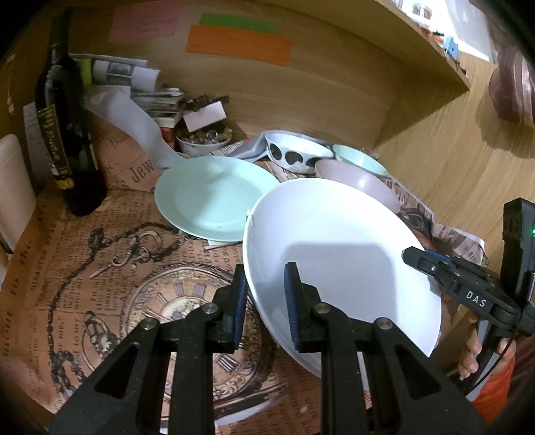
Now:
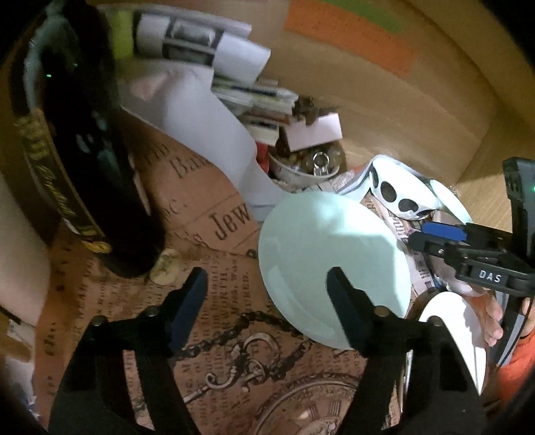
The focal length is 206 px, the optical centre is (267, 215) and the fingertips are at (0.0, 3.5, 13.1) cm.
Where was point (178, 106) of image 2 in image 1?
[113, 108]
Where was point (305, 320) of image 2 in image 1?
[183, 224]
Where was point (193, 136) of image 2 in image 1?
[121, 124]
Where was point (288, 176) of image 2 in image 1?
[188, 149]
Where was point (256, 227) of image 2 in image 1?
[158, 174]
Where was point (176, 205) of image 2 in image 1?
[112, 163]
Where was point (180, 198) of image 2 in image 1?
[114, 159]
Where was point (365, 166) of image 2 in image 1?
[256, 138]
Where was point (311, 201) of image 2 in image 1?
[202, 162]
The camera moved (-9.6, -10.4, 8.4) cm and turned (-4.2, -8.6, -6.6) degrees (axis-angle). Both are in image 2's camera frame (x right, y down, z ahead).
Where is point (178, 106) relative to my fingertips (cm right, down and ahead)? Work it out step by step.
In image 1: (113, 108)
Lens distortion: too large to triangulate
Depth by eye ≈ 12.6 cm
Right of the camera ≈ -6.6 cm
Down from the camera ≈ -8.1 cm
From the fingertips = (right, down, depth) − fingertips = (-6.6, -8.1, 12.6) − (0.0, 3.5, 13.1) = (-6.6, -11.6, -0.5) cm
Between the fingers? no
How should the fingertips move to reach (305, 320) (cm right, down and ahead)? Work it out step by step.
In image 1: (183, 224)
Lens distortion: too large to triangulate
Depth by eye ≈ 14.9 cm
Right of the camera ≈ 3.1 cm
Down from the camera ≈ 8.5 cm
From the fingertips = (right, down, depth) − fingertips = (3.1, 8.5, 14.9) − (0.0, 3.5, 13.1) = (3.1, 5.0, 1.8) cm
Between the fingers? no
